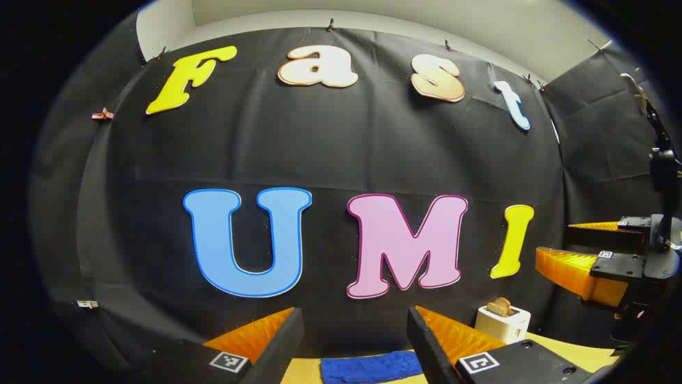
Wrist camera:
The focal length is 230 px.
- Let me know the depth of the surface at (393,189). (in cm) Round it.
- About 54 cm
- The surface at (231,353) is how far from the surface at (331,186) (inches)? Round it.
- About 18 in
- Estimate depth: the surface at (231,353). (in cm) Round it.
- About 7 cm
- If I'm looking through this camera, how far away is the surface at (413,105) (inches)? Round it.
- About 23 in
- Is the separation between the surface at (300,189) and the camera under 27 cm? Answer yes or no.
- No
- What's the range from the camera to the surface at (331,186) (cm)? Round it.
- About 52 cm
